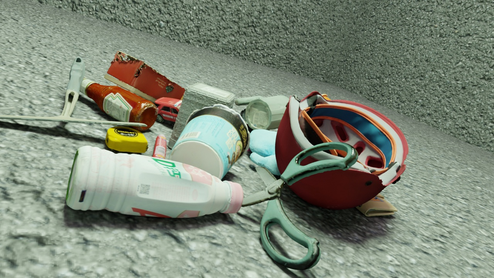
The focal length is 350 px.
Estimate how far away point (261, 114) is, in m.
0.835
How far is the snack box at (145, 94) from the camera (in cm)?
90.2
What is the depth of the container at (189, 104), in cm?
63.7
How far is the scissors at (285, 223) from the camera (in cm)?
43.6
